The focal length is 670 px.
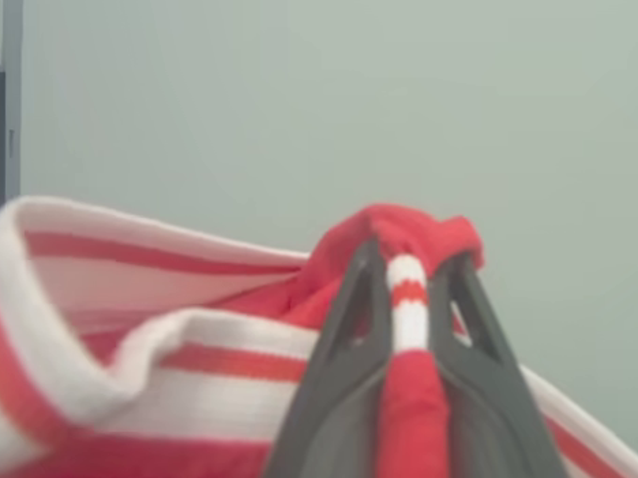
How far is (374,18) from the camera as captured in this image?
1.970ft

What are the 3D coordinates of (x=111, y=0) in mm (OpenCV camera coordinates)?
(-211, -247, 712)

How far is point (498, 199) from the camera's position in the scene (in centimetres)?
58.7

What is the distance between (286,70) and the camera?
0.648 m

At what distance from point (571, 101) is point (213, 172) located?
0.365 m

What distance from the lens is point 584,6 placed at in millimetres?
523

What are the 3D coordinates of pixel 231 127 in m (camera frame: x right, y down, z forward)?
(-0.085, -0.113, 0.686)

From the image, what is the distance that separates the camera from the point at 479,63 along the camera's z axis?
569 mm

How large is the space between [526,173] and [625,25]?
14.9 centimetres

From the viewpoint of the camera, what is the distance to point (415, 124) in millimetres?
605

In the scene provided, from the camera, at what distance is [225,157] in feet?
2.285

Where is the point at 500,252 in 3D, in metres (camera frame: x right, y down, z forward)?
(0.167, 0.013, 0.594)

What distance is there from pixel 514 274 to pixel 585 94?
17.3 cm

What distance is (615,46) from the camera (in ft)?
1.701

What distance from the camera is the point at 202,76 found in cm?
68.8

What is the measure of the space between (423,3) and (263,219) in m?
0.267
